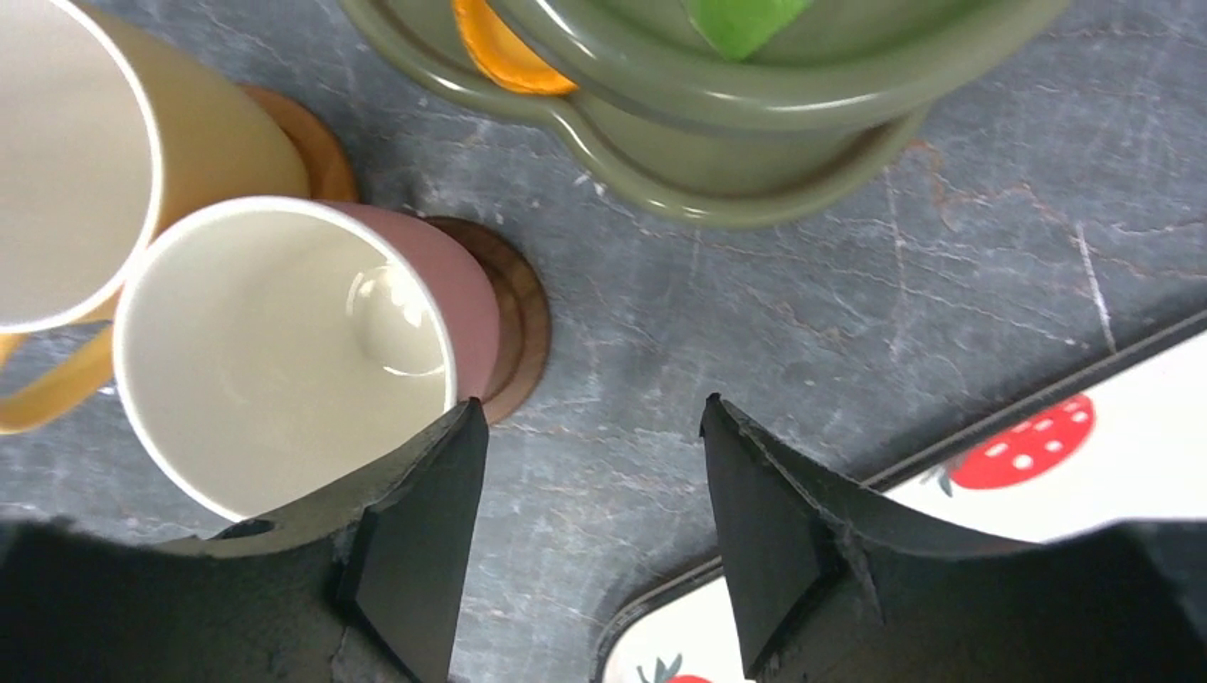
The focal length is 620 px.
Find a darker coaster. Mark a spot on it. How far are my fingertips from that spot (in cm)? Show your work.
Where the fingertips would meet: pixel (593, 413), depth ≈ 15.0 cm
Darker coaster: pixel (525, 335), depth ≈ 24.8 cm
Forward = object depth - fingertip depth = 24.8 - 15.0 = 9.8 cm
Right of the fingertips ≈ -2.8 cm
Down from the fingertips ≈ -2.0 cm
Distance = sqrt(forward^2 + right^2 + down^2) = sqrt(9.8^2 + (-2.8)^2 + (-2.0)^2) = 10.4 cm
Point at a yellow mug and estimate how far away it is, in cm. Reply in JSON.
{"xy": [90, 67], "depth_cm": 17.2}
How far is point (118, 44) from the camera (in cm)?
13.3
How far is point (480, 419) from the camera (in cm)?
13.7
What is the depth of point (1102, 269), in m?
0.259
